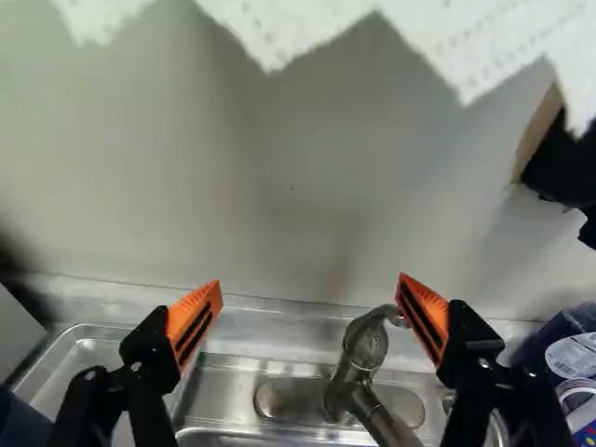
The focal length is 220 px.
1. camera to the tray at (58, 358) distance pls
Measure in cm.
33.8 cm
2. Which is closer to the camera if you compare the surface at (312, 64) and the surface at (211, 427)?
The surface at (312, 64)
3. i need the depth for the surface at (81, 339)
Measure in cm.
37.1 cm
